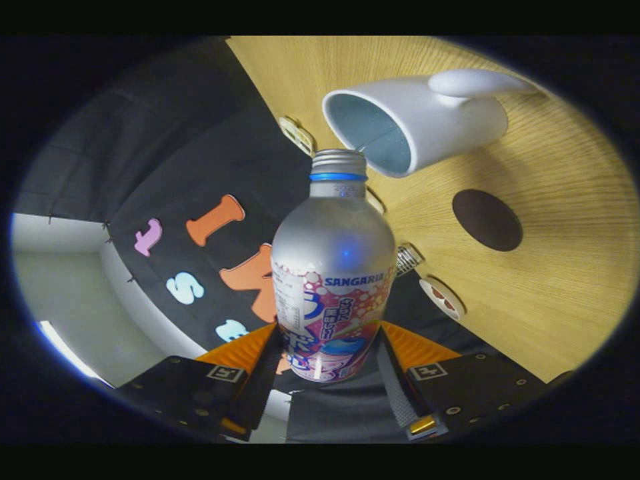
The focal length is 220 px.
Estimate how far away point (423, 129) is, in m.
0.069
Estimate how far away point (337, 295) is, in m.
0.093
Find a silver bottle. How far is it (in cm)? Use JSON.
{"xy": [333, 267], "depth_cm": 8.8}
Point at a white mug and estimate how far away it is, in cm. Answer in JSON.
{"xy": [423, 120], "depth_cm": 6.7}
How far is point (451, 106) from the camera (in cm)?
6.4
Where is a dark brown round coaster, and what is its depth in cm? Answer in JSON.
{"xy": [487, 221], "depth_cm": 18.6}
